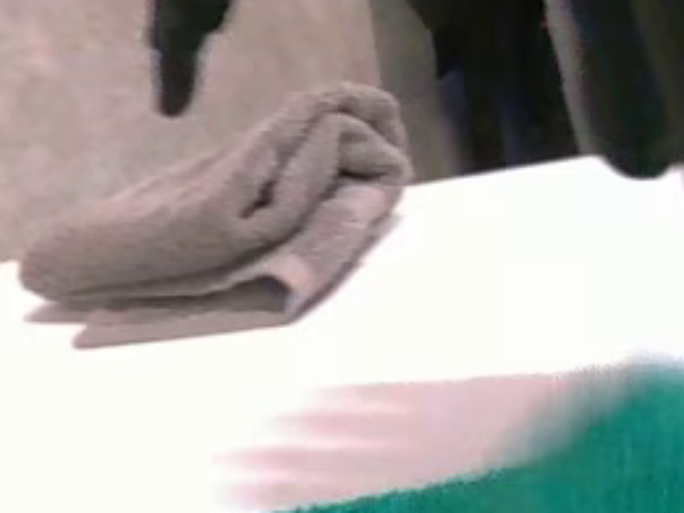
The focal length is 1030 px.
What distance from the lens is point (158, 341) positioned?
536mm

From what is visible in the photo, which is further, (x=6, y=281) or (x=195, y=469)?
(x=6, y=281)

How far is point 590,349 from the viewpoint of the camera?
0.40 meters

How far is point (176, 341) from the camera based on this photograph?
52.7cm

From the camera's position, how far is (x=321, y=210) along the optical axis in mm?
545

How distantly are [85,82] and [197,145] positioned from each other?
19.7 cm

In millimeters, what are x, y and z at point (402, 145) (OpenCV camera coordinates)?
(32, -63, 591)

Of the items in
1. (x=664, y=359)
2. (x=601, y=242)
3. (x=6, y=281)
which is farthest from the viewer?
(x=6, y=281)

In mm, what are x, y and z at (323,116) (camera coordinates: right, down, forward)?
(-11, -75, 556)

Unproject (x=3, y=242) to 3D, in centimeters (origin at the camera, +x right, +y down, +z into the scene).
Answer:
(-31.0, -1.3, 91.4)

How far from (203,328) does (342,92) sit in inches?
5.91

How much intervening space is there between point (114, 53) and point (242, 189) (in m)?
0.63

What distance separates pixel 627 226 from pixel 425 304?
0.329 ft

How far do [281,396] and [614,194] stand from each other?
21.2 centimetres

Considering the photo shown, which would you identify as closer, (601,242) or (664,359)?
(664,359)

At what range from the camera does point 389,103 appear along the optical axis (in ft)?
1.92

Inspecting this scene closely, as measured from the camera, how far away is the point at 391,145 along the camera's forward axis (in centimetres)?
58.2

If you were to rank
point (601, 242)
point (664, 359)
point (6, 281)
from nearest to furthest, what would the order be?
point (664, 359) → point (601, 242) → point (6, 281)

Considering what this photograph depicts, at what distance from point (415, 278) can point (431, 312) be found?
46mm

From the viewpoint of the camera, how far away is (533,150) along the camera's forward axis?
1.86m

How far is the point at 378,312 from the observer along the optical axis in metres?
0.49

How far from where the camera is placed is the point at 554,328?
426 mm
